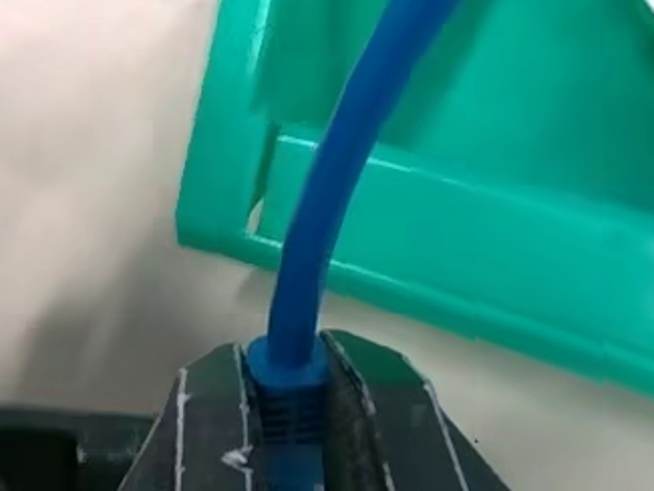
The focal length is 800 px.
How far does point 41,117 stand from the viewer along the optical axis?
212 mm

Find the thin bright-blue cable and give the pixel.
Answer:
(379, 69)

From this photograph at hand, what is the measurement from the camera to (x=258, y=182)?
137 mm

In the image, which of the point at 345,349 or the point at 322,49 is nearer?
the point at 345,349

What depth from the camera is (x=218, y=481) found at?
66mm

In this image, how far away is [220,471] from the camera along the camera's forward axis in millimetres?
67

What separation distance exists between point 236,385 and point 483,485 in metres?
0.025

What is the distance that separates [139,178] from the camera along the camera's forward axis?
0.650 ft

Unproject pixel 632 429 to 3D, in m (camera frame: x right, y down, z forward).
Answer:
(0.055, 0.034, 0.152)

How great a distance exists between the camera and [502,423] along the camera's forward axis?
15.1cm

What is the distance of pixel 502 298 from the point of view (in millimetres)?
132

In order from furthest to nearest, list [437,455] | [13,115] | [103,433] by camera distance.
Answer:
[13,115], [103,433], [437,455]

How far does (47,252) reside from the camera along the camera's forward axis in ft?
0.598

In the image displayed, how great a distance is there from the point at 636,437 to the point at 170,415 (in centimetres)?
10.6

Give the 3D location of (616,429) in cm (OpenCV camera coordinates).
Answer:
(5.2, 3.4, 15.2)

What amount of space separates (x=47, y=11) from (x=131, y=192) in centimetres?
8.7

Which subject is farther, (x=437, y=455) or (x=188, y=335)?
(x=188, y=335)

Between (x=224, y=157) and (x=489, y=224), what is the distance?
0.045 metres
